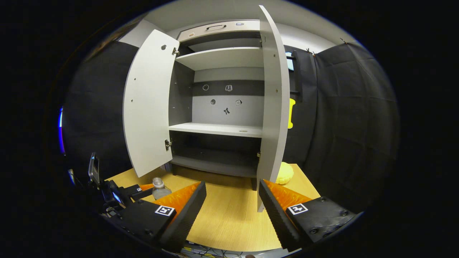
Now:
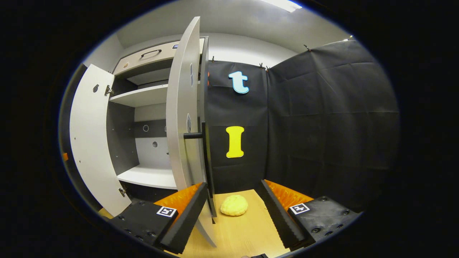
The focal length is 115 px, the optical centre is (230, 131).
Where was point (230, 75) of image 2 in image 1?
hidden
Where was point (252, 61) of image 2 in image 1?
[300, 46]
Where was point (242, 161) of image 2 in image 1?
[291, 133]
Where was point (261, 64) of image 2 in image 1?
[308, 49]
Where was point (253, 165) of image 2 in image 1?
[299, 139]
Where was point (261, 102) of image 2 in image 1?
[310, 81]
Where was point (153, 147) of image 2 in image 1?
[210, 104]
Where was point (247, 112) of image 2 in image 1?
[299, 88]
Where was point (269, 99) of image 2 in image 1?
[318, 80]
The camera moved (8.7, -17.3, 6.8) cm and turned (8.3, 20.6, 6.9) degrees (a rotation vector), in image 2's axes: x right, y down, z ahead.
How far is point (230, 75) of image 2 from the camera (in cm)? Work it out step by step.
Match in image 1: hidden, so can't triangulate
Depth ≈ 99.7 cm
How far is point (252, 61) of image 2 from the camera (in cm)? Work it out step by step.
Match in image 1: (300, 46)
Lens distortion: too large to triangulate
Depth ≈ 111.3 cm
